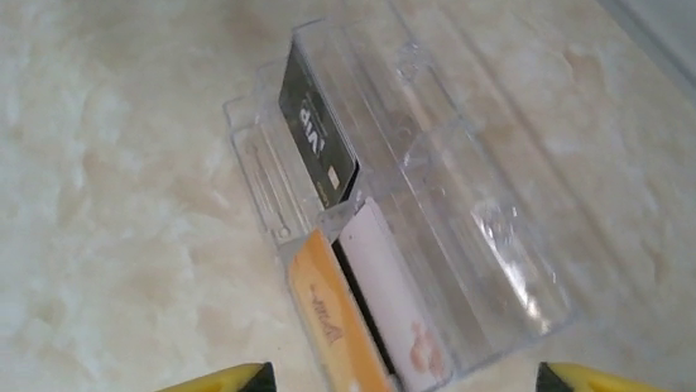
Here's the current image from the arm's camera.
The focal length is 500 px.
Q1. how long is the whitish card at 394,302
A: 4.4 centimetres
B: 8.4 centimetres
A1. B

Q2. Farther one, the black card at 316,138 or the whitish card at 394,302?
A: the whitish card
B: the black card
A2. B

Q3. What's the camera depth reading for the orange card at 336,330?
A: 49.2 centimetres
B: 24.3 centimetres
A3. B

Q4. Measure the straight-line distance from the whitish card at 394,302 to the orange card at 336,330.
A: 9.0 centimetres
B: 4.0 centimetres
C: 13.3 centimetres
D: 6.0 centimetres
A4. B

